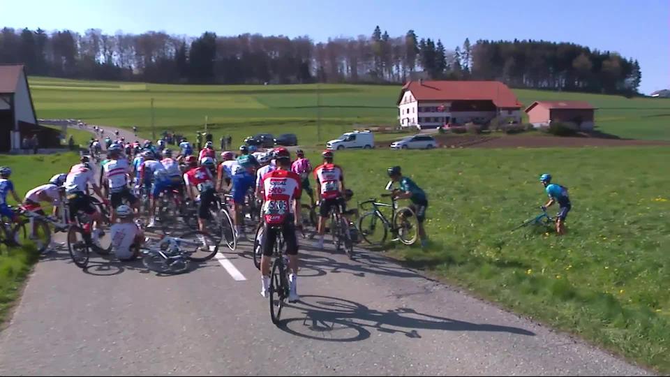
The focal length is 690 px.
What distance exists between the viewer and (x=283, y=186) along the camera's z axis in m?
7.91

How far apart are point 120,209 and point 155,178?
314 centimetres

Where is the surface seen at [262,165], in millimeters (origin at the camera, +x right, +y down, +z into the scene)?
(-1469, -471, 13922)

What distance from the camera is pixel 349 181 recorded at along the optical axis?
87.9 feet

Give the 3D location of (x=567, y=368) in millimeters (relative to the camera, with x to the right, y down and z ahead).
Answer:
(1924, 1491, 5711)

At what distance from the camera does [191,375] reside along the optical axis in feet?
18.3

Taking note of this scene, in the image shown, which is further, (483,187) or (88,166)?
(483,187)

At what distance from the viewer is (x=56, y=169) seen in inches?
1346

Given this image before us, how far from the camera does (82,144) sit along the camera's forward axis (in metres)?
61.8

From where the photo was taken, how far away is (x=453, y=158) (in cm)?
3897

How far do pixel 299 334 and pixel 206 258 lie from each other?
15.3 ft

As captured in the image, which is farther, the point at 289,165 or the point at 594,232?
the point at 594,232

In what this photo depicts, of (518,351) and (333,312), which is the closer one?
(518,351)

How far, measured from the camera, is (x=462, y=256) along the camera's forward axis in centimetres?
1102

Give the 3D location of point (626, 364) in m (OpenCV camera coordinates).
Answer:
(2.53, 1.53, 6.00)

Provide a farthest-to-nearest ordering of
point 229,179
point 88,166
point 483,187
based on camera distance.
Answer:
1. point 483,187
2. point 229,179
3. point 88,166

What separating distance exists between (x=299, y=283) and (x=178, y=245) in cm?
240

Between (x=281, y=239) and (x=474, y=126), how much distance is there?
63.8m

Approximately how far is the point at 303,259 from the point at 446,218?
6.05 m

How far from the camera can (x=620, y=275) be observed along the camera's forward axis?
10164mm

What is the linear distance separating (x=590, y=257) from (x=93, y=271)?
7843 millimetres

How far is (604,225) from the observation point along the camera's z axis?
14.8m

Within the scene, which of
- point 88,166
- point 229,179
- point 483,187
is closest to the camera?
point 88,166
